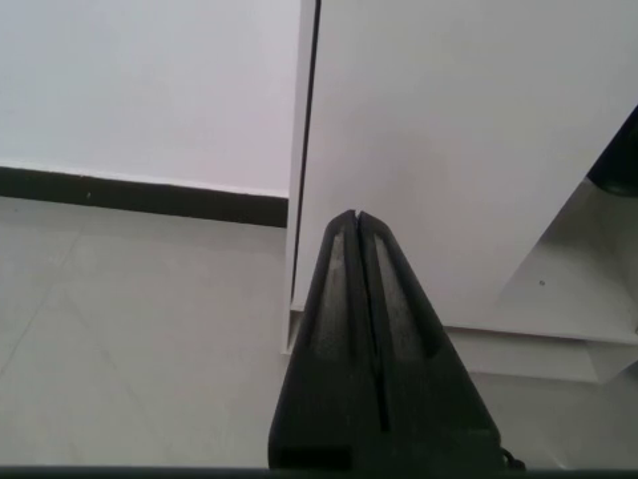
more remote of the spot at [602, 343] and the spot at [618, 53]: spot at [602, 343]
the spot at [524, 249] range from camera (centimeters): 35.8
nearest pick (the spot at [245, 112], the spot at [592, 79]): spot at [592, 79]
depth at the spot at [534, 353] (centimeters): 56.4
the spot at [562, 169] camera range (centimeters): 29.6
